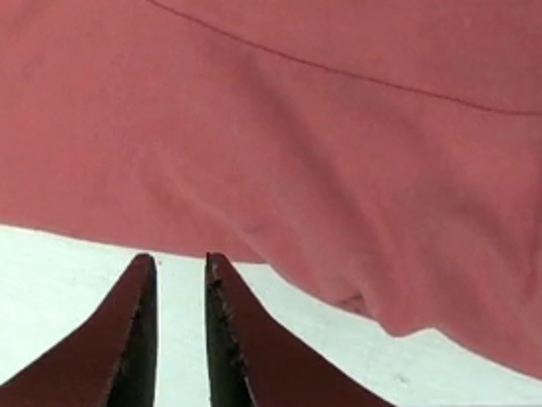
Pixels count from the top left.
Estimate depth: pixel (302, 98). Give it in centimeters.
roughly 23.0 cm
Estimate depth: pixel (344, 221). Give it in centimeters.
roughly 23.7 cm
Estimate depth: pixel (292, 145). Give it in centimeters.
roughly 23.5 cm
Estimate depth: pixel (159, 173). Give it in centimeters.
roughly 25.4 cm
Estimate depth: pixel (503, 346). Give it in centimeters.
roughly 23.7 cm
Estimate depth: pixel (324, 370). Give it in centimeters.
roughly 9.4 cm
